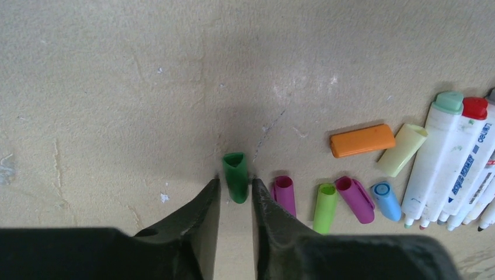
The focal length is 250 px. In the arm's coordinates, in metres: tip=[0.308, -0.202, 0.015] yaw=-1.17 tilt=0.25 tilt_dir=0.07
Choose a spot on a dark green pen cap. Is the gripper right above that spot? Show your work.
Dark green pen cap: at (234, 160)
Spot straight below the gripper: (238, 183)
Error right in the image ~ -0.002 m
Error up in the image ~ 0.017 m
Image right, in the arm's axes = (cos(yaw), sin(yaw)) = (cos(-1.17), sin(-1.17)) = (0.390, -0.921)
Image up, in the arm's axes = (-sin(yaw), cos(yaw)) = (0.921, 0.390)
Move = error right * image right + error up * image up = -0.002 * (0.390, -0.921) + 0.017 * (0.921, 0.390) = (0.015, 0.008) m
New position = tip + move = (0.308, -0.202) + (0.015, 0.008) = (0.323, -0.194) m
Distance to move = sqrt(0.015**2 + 0.008**2) = 0.017 m
Lined up (within 0.02 m)? 0.017 < 0.02, so yes
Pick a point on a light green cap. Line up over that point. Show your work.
Light green cap: at (448, 103)
Spot straight below the gripper: (238, 183)
Error right in the image ~ 0.101 m
Error up in the image ~ 0.053 m
Image right, in the arm's axes = (cos(yaw), sin(yaw)) = (cos(-1.17), sin(-1.17)) = (0.390, -0.921)
Image up, in the arm's axes = (-sin(yaw), cos(yaw)) = (0.921, 0.390)
Move = error right * image right + error up * image up = 0.101 * (0.390, -0.921) + 0.053 * (0.921, 0.390) = (0.088, -0.072) m
New position = tip + move = (0.308, -0.202) + (0.088, -0.072) = (0.396, -0.274) m
Distance to move = sqrt(0.088**2 + (-0.072)**2) = 0.114 m
Already lined up (within 0.02 m)? 0.114 >= 0.02, so no
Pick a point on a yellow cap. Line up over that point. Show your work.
Yellow cap: at (411, 135)
Spot straight below the gripper: (238, 183)
Error right in the image ~ 0.091 m
Error up in the image ~ 0.034 m
Image right, in the arm's axes = (cos(yaw), sin(yaw)) = (cos(-1.17), sin(-1.17)) = (0.390, -0.921)
Image up, in the arm's axes = (-sin(yaw), cos(yaw)) = (0.921, 0.390)
Move = error right * image right + error up * image up = 0.091 * (0.390, -0.921) + 0.034 * (0.921, 0.390) = (0.067, -0.071) m
New position = tip + move = (0.308, -0.202) + (0.067, -0.071) = (0.375, -0.273) m
Distance to move = sqrt(0.067**2 + (-0.071)**2) = 0.098 m
Already lined up (within 0.02 m)? 0.098 >= 0.02, so no
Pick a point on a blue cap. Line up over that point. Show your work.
Blue cap: at (384, 195)
Spot straight below the gripper: (238, 183)
Error right in the image ~ 0.090 m
Error up in the image ~ -0.011 m
Image right, in the arm's axes = (cos(yaw), sin(yaw)) = (cos(-1.17), sin(-1.17)) = (0.390, -0.921)
Image up, in the arm's axes = (-sin(yaw), cos(yaw)) = (0.921, 0.390)
Move = error right * image right + error up * image up = 0.090 * (0.390, -0.921) + (-0.011) * (0.921, 0.390) = (0.025, -0.087) m
New position = tip + move = (0.308, -0.202) + (0.025, -0.087) = (0.333, -0.289) m
Distance to move = sqrt(0.025**2 + (-0.087)**2) = 0.091 m
Already lined up (within 0.02 m)? 0.091 >= 0.02, so no
